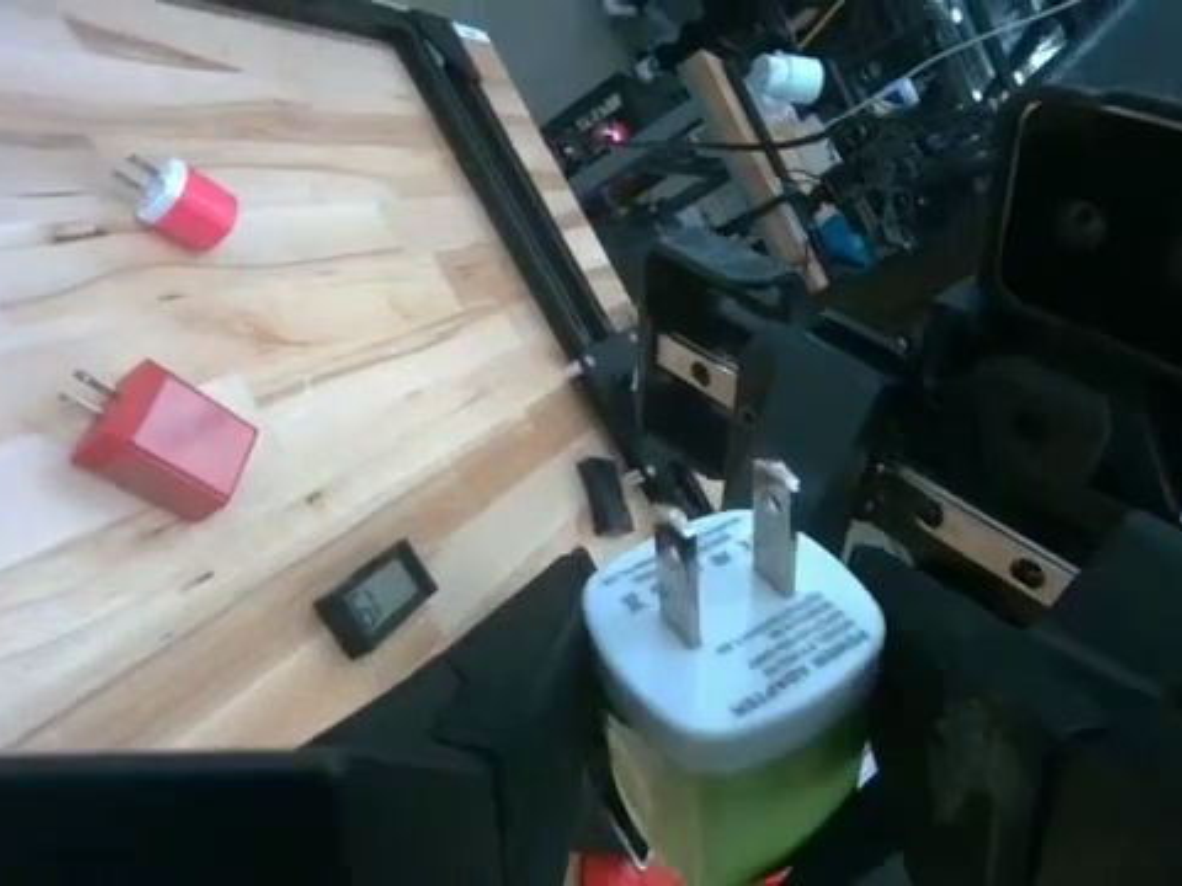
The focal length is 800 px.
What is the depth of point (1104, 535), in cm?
13.0
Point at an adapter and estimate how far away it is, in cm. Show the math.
Pixel: (732, 616)
Endpoints: (645, 545), (824, 819)
Size in the image = √((824 − 645)² + (819 − 545)²) = 327 px
True size ≈ 3.8 cm
Distance from the camera = focal length × true size / size in the image = 800 × 3.8 / 327 = 9.3 cm
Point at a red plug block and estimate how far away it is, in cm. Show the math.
Pixel: (168, 444)
Endpoints: (126, 489), (181, 379)
Size in the image = √((181 − 126)² + (489 − 379)²) = 123 px
True size ≈ 5.1 cm
Distance from the camera = focal length × true size / size in the image = 800 × 5.1 / 123 = 33.2 cm
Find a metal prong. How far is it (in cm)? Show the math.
Pixel: (776, 483)
Endpoints: (776, 461), (776, 589)
Size in the image = 589 − 461 = 128 px
True size ≈ 1.5 cm
Distance from the camera = focal length × true size / size in the image = 800 × 1.5 / 128 = 9.4 cm
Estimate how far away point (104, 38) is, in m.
0.415
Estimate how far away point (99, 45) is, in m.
0.411
